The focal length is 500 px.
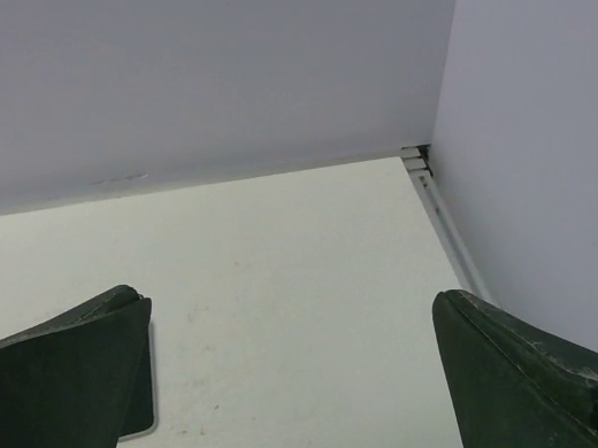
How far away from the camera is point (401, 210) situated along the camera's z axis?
71.7cm

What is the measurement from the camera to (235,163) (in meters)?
0.810

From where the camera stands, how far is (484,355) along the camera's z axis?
0.363 ft

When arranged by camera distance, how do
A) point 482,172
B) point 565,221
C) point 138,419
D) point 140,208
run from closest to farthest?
point 565,221
point 138,419
point 482,172
point 140,208

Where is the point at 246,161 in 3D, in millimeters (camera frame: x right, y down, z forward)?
(-85, -101, 811)

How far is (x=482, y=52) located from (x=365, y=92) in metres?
0.187

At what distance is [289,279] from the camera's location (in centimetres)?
64.2

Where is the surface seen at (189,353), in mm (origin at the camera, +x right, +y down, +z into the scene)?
(-128, 150, 577)

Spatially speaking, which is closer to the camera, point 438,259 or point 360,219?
point 438,259

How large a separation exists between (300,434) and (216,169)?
45.0 centimetres

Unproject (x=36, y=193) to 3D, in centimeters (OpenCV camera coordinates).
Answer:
(-41.9, -4.9, 79.1)

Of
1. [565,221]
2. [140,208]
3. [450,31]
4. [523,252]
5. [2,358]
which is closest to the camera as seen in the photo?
[2,358]

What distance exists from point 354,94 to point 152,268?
1.260 feet

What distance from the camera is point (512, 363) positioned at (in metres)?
0.097

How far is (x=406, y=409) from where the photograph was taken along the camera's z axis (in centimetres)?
51.9

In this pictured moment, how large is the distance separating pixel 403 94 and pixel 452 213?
19.4cm

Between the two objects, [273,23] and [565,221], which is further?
[273,23]

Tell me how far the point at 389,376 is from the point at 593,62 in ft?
1.184

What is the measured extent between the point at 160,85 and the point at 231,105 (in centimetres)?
10.3

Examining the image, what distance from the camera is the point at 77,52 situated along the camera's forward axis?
0.636m

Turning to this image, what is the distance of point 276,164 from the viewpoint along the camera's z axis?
2.693 ft

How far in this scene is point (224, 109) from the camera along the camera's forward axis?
2.407 ft
